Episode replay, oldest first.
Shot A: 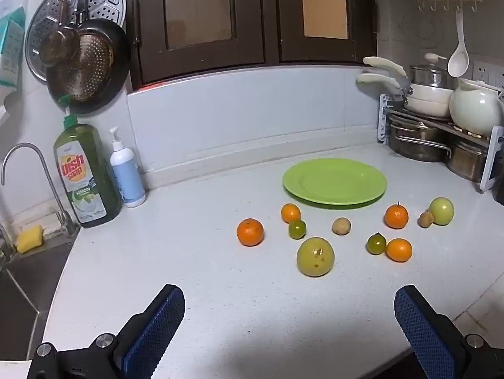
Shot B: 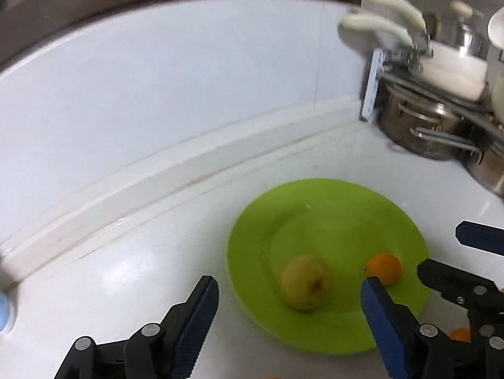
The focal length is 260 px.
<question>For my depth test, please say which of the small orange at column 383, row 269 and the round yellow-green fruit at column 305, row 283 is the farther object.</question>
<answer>small orange</answer>
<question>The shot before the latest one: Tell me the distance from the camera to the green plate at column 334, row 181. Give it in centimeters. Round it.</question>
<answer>54</answer>
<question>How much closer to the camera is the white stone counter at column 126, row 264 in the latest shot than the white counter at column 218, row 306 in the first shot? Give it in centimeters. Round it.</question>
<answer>4</answer>
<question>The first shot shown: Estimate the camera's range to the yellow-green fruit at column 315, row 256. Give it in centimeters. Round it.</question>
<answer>30</answer>
